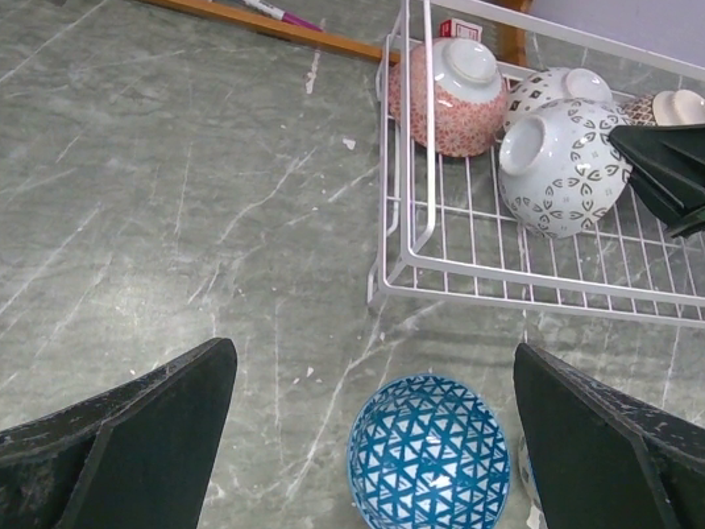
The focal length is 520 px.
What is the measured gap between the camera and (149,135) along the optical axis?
17.51 inches

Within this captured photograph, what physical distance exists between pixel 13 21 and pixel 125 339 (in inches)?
11.75

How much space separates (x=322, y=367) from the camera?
400mm

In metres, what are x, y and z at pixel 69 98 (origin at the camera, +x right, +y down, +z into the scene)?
(-0.234, -0.137, 0.440)

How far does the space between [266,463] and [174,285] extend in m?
0.150

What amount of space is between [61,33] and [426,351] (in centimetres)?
41.6

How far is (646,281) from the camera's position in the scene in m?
0.522

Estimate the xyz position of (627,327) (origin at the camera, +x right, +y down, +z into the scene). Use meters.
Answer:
(0.272, 0.062, 0.492)

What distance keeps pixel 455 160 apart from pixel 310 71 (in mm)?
168

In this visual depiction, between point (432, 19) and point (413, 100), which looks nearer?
point (413, 100)

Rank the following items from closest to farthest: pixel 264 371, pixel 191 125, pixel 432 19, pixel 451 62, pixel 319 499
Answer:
pixel 319 499, pixel 264 371, pixel 451 62, pixel 191 125, pixel 432 19

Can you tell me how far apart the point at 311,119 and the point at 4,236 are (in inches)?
10.53

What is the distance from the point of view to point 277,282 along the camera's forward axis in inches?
16.51

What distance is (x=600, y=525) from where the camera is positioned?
0.282ft

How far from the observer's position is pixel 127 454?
0.090 meters

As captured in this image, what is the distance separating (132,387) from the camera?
0.107 metres

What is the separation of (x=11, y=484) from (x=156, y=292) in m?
0.345

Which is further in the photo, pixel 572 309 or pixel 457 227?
pixel 457 227

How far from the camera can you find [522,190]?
0.400 m

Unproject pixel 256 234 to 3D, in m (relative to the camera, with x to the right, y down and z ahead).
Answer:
(-0.079, -0.025, 0.432)

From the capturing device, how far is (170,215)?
42.0 cm

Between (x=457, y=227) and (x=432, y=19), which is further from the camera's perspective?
(x=432, y=19)

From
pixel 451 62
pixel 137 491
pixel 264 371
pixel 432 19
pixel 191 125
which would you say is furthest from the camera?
pixel 432 19
